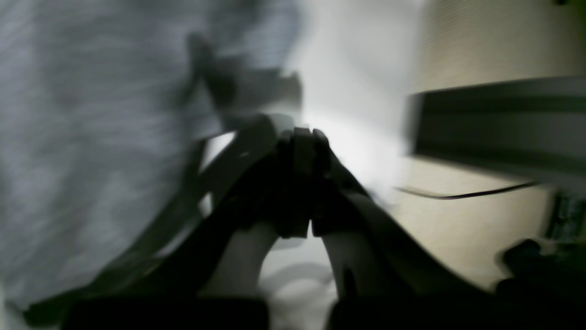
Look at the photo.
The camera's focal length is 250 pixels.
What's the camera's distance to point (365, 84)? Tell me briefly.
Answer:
In this image, the depth of point (365, 84) is roughly 15.0 cm.
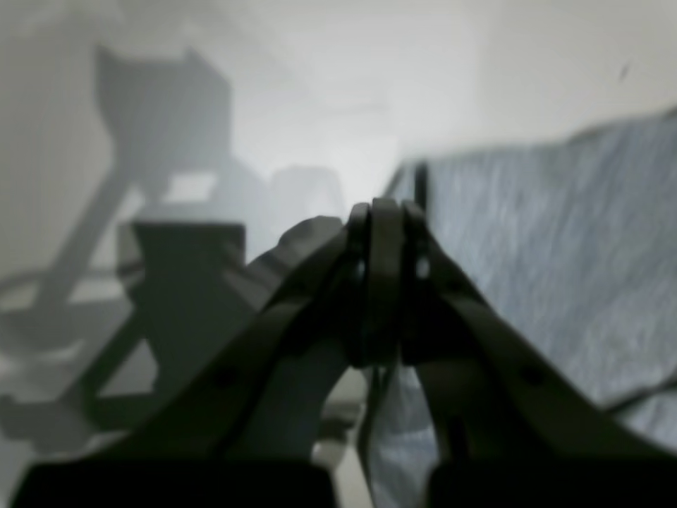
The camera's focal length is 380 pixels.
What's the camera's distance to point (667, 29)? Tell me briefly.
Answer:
In this image, the depth of point (667, 29) is roughly 19.6 cm.
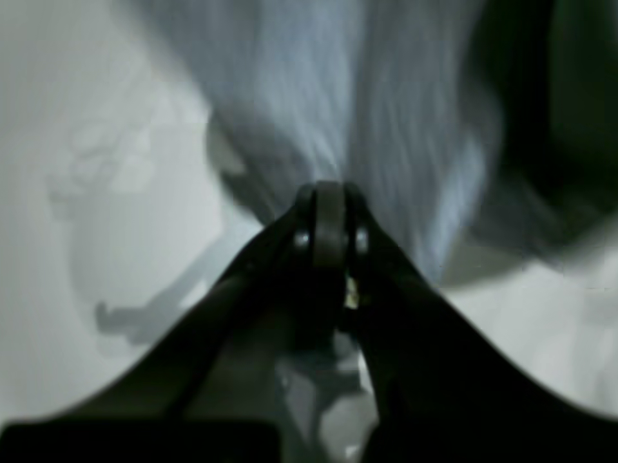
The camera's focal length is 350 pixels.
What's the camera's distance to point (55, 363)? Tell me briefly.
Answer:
In this image, the depth of point (55, 363) is roughly 18.1 cm.
